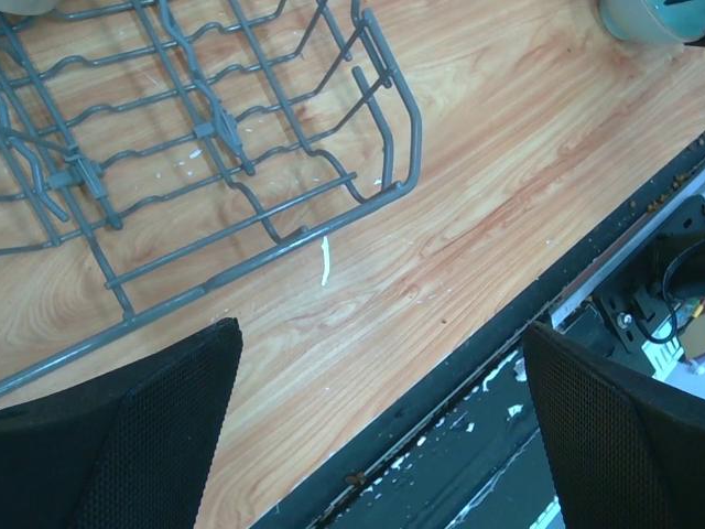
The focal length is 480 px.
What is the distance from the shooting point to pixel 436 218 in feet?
1.19

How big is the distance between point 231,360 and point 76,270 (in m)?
0.18

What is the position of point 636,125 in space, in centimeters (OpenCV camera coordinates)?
(28.8, -14.1, 46.3)

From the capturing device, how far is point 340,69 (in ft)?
1.15

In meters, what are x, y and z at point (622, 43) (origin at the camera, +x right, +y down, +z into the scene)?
(0.279, -0.228, 0.471)

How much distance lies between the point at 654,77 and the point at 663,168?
96 millimetres

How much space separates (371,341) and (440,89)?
208 millimetres

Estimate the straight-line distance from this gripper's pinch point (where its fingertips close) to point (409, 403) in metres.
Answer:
0.22

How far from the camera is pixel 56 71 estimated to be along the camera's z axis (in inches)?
10.87

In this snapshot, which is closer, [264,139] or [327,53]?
[264,139]

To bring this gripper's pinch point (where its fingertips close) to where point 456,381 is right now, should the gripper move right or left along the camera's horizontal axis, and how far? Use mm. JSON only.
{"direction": "right", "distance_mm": 73}

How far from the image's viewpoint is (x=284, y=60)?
0.33 metres

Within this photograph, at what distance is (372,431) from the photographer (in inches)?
13.15

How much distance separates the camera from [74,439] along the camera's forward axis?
0.07 metres

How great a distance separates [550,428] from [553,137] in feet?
1.19

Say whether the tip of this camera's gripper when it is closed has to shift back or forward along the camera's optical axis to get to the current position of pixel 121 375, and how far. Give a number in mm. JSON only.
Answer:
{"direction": "back", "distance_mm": 51}

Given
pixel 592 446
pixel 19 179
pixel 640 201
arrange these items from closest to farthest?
1. pixel 592 446
2. pixel 19 179
3. pixel 640 201

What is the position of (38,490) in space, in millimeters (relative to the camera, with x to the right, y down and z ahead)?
(-42, 30, 65)

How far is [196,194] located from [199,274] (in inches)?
1.98

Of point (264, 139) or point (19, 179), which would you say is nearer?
point (19, 179)

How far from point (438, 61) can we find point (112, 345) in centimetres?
31.3

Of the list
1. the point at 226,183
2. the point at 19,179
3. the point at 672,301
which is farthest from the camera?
the point at 672,301

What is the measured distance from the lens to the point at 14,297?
262 millimetres

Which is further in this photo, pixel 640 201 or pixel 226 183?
pixel 640 201

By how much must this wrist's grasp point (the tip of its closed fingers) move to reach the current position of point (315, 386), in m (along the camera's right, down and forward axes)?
(-0.032, 0.060, 0.166)

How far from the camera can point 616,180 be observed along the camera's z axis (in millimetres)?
443

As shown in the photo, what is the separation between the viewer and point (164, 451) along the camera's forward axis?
0.327ft
